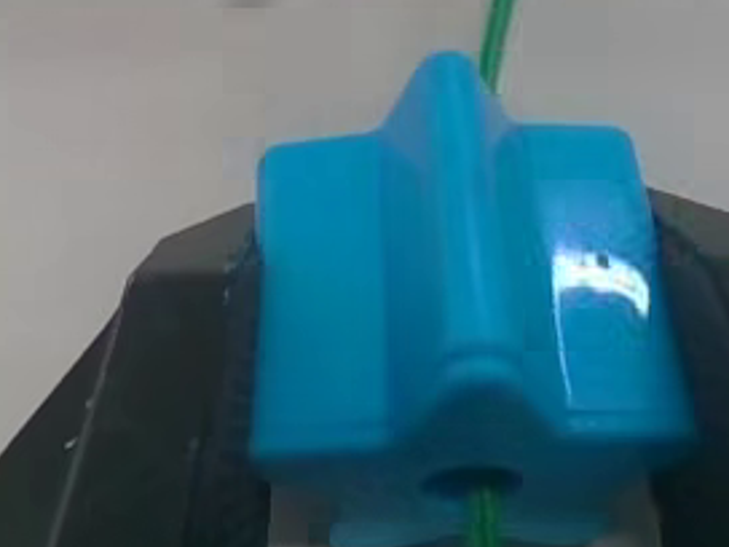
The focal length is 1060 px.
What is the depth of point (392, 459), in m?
0.077
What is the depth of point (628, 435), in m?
0.073
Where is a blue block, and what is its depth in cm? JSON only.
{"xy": [467, 331], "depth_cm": 6.8}
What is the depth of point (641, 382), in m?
0.075
